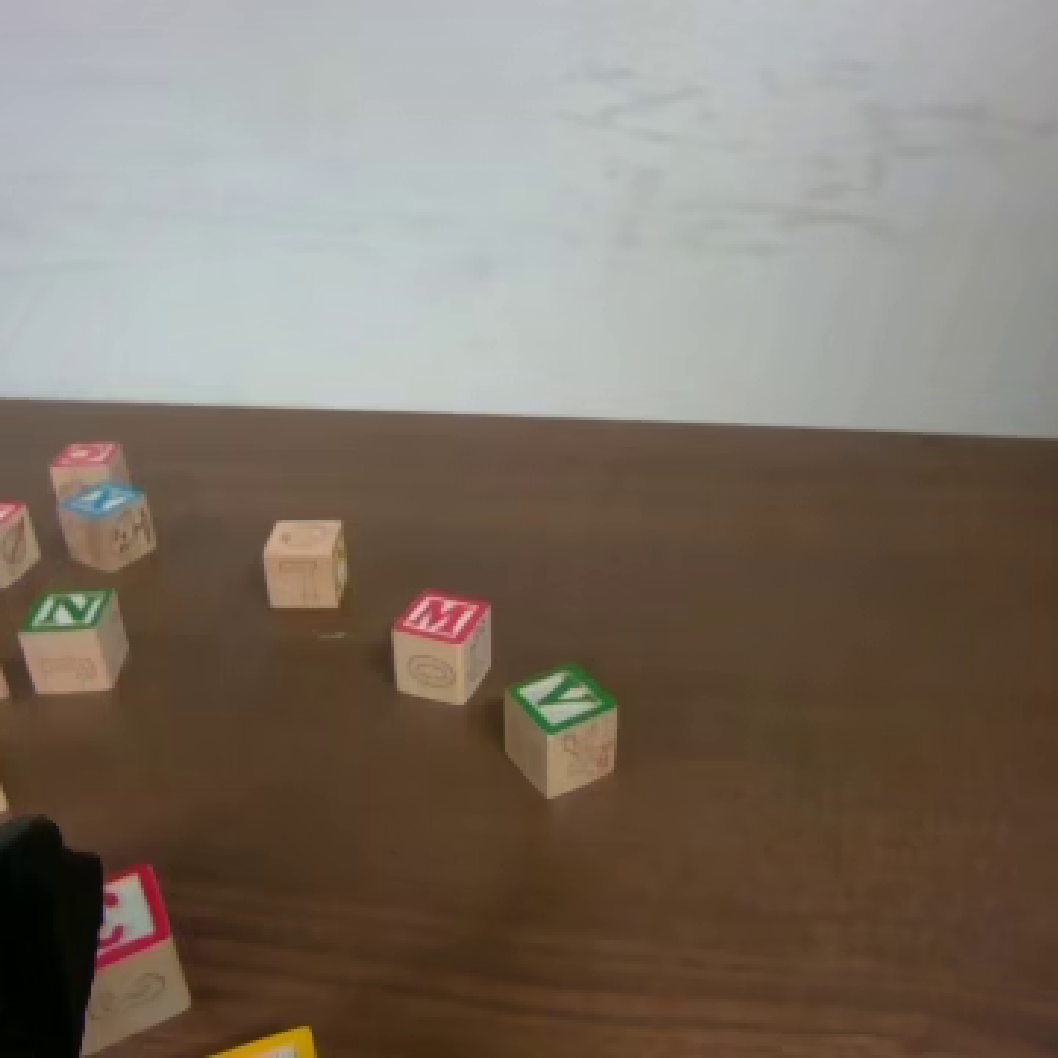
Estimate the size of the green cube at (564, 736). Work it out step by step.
True span: about 4.1 cm
Opposite edges: (541, 677), (585, 786)
Span in the image = sqrt((585 - 541)^2 + (786 - 677)^2) = 118 px
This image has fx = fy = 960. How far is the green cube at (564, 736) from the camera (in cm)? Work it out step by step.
Distance from the camera = focal length * true span / span in the image = 960 * 4.1 / 118 = 33.4 cm
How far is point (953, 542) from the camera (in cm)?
49.2
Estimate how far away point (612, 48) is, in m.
0.521
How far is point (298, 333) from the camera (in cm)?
61.3
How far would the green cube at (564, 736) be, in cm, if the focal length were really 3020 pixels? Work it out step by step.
Distance from the camera = focal length * true span / span in the image = 3020 * 4.1 / 118 = 104.9 cm
